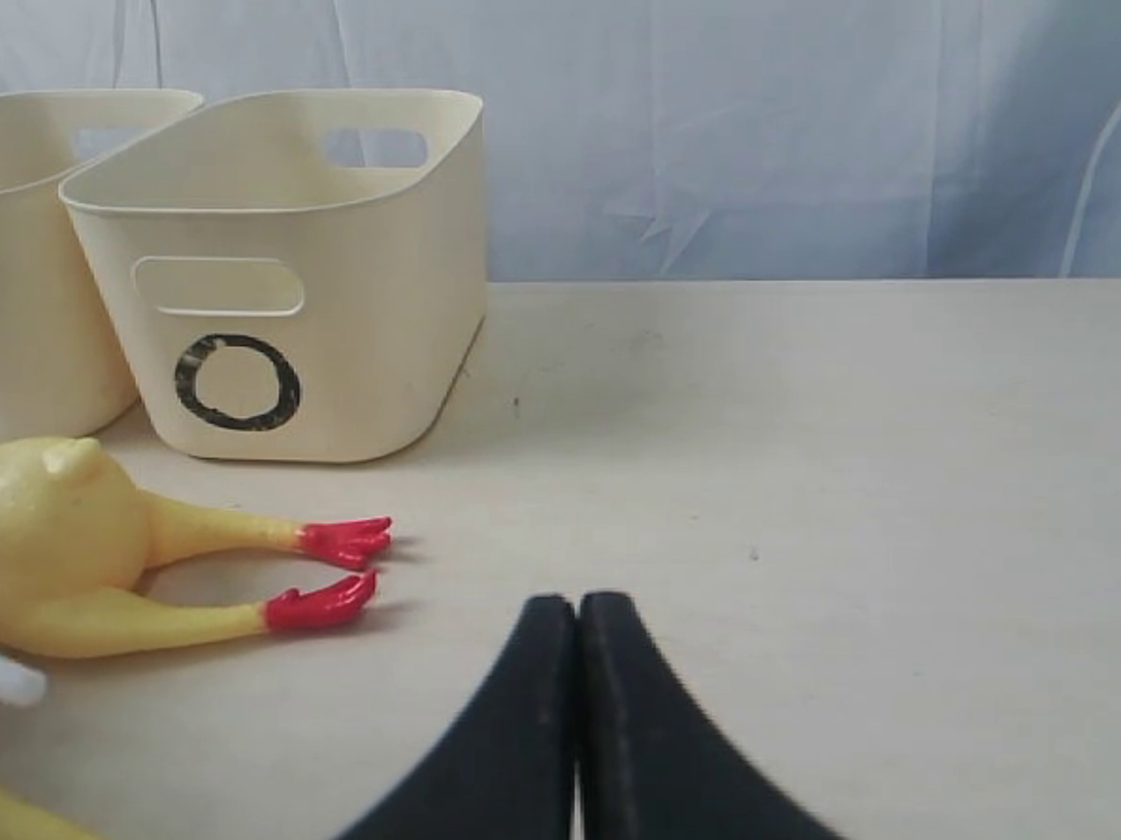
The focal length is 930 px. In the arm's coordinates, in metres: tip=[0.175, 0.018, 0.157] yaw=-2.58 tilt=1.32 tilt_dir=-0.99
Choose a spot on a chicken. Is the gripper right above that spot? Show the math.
Chicken: at (72, 535)
Going straight down, the gripper lands: below the image
Gap right in the image: about -0.198 m
Gap up in the image: about 0.191 m
Image right, in the arm's axes = (cos(yaw), sin(yaw)) = (cos(-2.58), sin(-2.58)) = (-0.846, -0.533)
Image up, in the arm's axes = (-sin(yaw), cos(yaw)) = (0.533, -0.846)
Move = gap right * image right + gap up * image up = -0.198 * (-0.846, -0.533) + 0.191 * (0.533, -0.846) = (0.269, -0.056) m
New position = tip + move = (0.175, 0.018) + (0.269, -0.056) = (0.444, -0.038) m
Distance to move = sqrt(0.269^2 + (-0.056)^2) = 0.275 m
Lined up (within 0.02 m)? 0.275 >= 0.02, so no
